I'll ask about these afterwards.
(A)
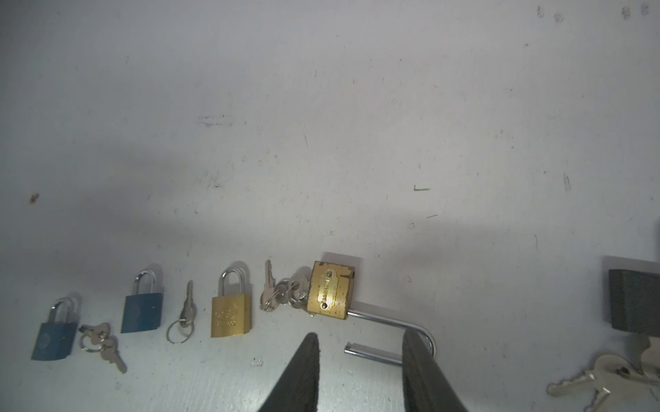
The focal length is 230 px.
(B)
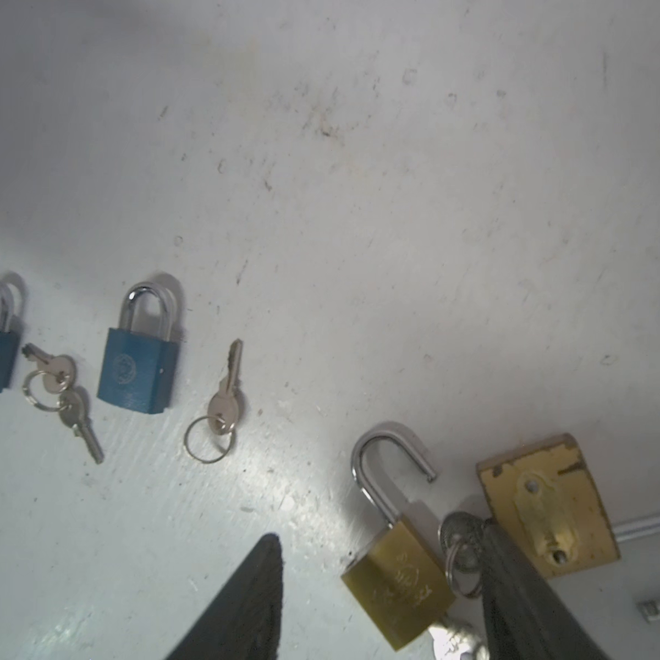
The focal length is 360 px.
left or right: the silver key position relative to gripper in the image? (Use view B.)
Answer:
left
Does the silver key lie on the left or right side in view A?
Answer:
right
